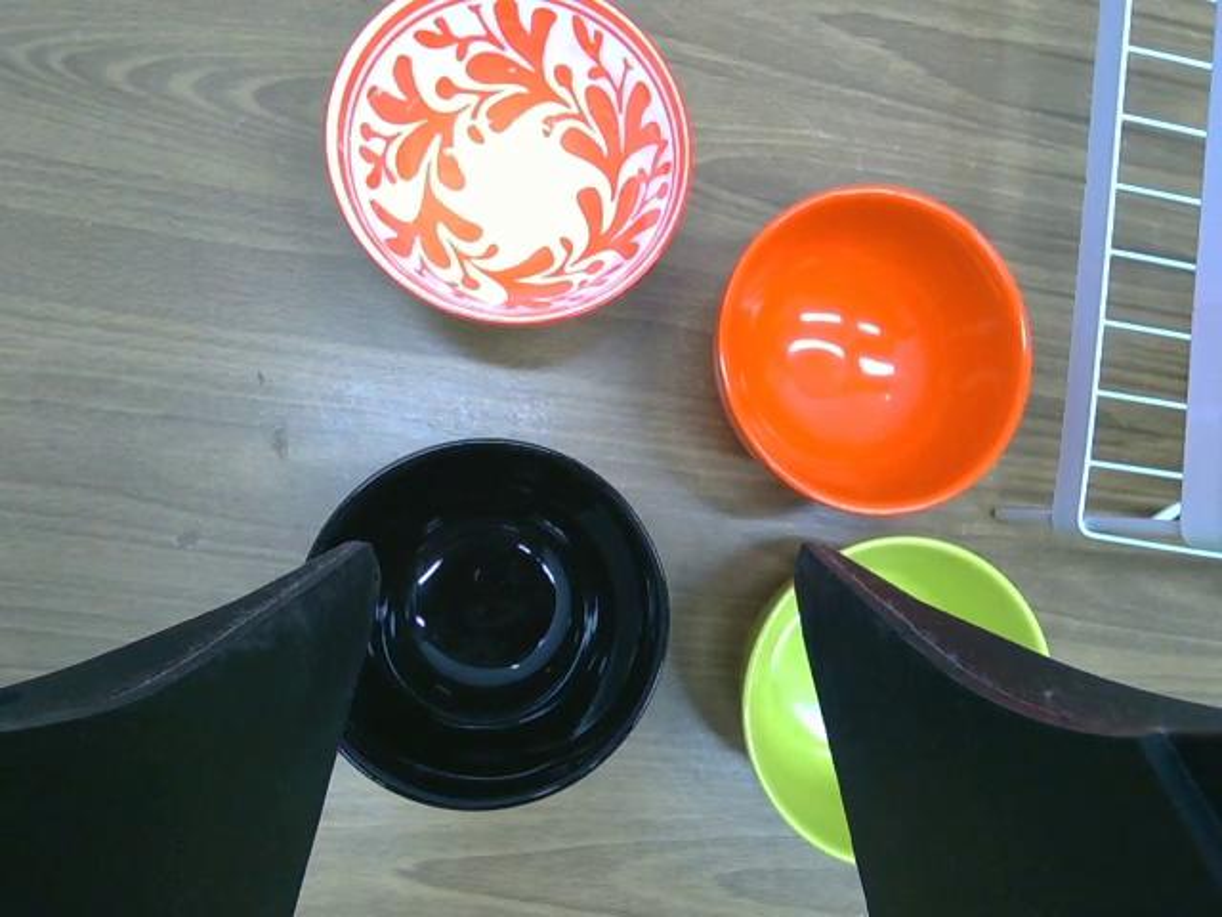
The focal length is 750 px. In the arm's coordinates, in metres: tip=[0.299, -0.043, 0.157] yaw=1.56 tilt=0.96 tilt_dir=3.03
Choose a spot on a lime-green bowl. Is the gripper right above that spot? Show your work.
Lime-green bowl: pixel (944, 574)
Spot straight below the gripper: (548, 545)
Error right in the picture ≈ 0.142 m
Error up in the picture ≈ -0.010 m
Picture right, in the arm's axes = (cos(yaw), sin(yaw)) = (cos(1.56), sin(1.56)) = (0.011, 1.000)
Picture up, in the arm's axes = (-sin(yaw), cos(yaw)) = (-1.000, 0.011)
Move = error right × picture right + error up × picture up = 0.142 × (0.011, 1.000) + (-0.010) × (-1.000, 0.011) = (0.012, 0.142) m
New position = tip + move = (0.299, -0.043) + (0.012, 0.142) = (0.311, 0.099) m
Distance to move = √(0.012² + 0.142²) = 0.143 m
Lined up (within 0.02 m)? 0.143 ≥ 0.02, so no
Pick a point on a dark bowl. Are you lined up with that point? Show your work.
Dark bowl: pixel (510, 669)
Spot straight below the gripper: (548, 545)
Error right in the picture ≈ -0.013 m
Error up in the picture ≈ -0.044 m
Picture right, in the arm's axes = (cos(yaw), sin(yaw)) = (cos(1.56), sin(1.56)) = (0.011, 1.000)
Picture up, in the arm's axes = (-sin(yaw), cos(yaw)) = (-1.000, 0.011)
Move = error right × picture right + error up × picture up = -0.013 × (0.011, 1.000) + (-0.044) × (-1.000, 0.011) = (0.044, -0.013) m
New position = tip + move = (0.299, -0.043) + (0.044, -0.013) = (0.343, -0.056) m
Distance to move = √(0.044² + (-0.013)²) = 0.046 m
Lined up (within 0.02 m)? 0.046 ≥ 0.02, so no
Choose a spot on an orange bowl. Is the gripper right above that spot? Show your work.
Orange bowl: pixel (875, 335)
Spot straight below the gripper: (548, 545)
Error right in the picture ≈ 0.122 m
Error up in the picture ≈ 0.078 m
Picture right, in the arm's axes = (cos(yaw), sin(yaw)) = (cos(1.56), sin(1.56)) = (0.011, 1.000)
Picture up, in the arm's axes = (-sin(yaw), cos(yaw)) = (-1.000, 0.011)
Move = error right × picture right + error up × picture up = 0.122 × (0.011, 1.000) + 0.078 × (-1.000, 0.011) = (-0.077, 0.123) m
New position = tip + move = (0.299, -0.043) + (-0.077, 0.123) = (0.222, 0.080) m
Distance to move = √((-0.077)² + 0.123²) = 0.145 m
Lined up (within 0.02 m)? 0.145 ≥ 0.02, so no
